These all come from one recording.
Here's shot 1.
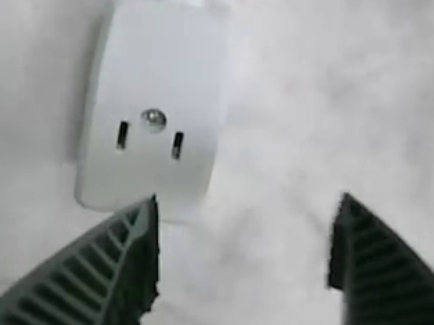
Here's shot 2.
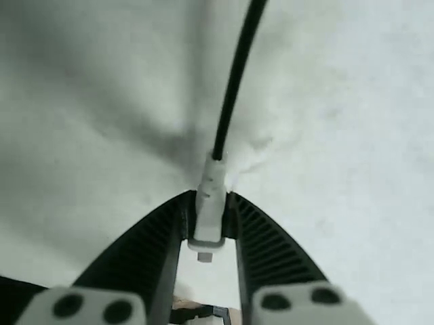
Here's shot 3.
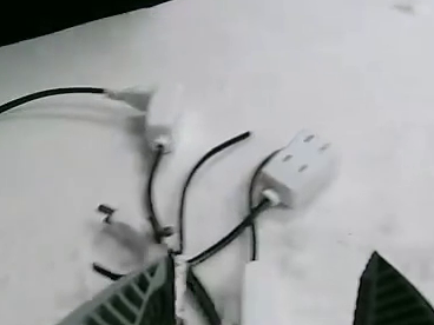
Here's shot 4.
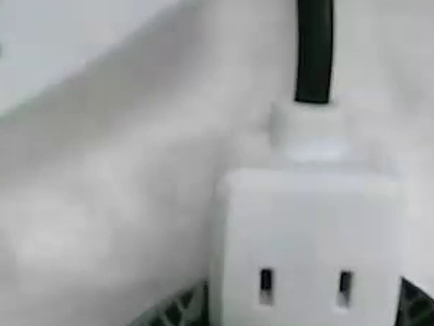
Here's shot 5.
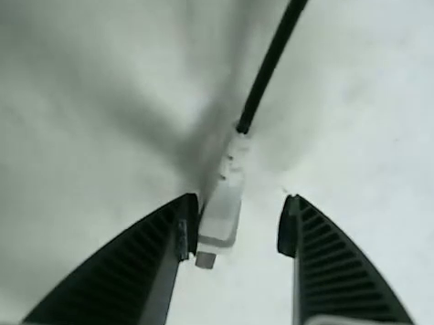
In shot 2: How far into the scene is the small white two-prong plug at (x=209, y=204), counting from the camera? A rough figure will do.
0.11 meters
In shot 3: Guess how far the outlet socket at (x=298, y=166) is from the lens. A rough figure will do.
0.33 meters
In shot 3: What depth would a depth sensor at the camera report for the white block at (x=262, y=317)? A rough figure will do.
0.25 meters
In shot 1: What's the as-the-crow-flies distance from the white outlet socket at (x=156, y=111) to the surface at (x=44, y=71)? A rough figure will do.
0.03 meters
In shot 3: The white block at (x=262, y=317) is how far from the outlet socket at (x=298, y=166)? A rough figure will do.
0.11 meters
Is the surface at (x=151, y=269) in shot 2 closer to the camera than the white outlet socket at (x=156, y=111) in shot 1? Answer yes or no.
yes
